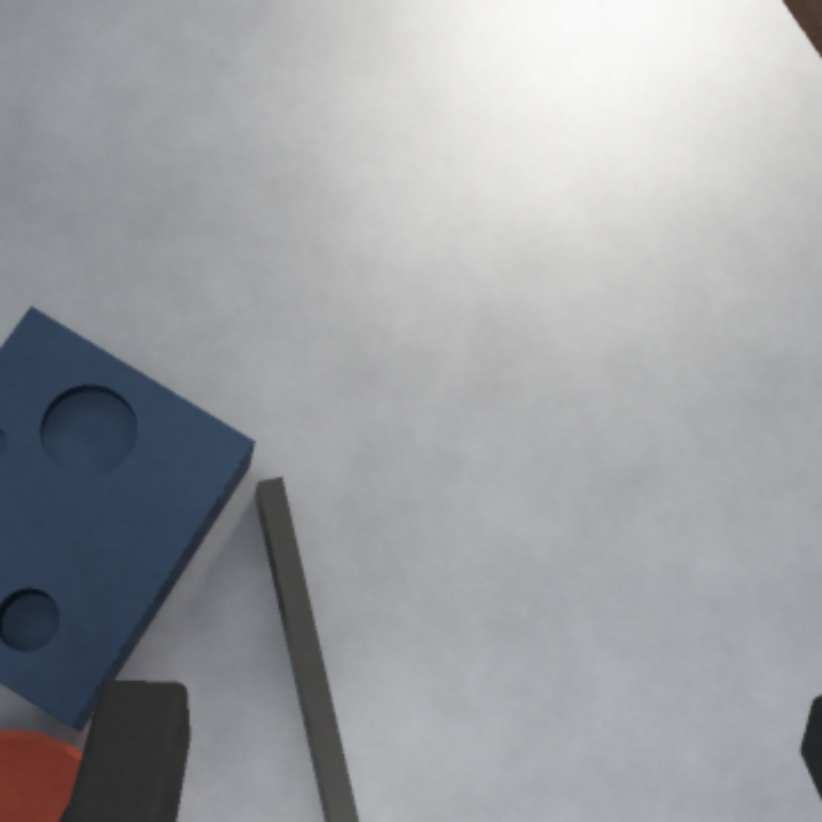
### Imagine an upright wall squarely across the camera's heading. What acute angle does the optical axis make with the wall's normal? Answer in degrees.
70 degrees.

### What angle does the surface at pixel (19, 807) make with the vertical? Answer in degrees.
88 degrees.

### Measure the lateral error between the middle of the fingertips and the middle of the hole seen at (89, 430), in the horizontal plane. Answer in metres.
0.14 meters.

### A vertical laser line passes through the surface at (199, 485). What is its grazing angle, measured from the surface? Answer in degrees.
90 degrees.

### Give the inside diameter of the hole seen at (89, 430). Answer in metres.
0.04 meters.

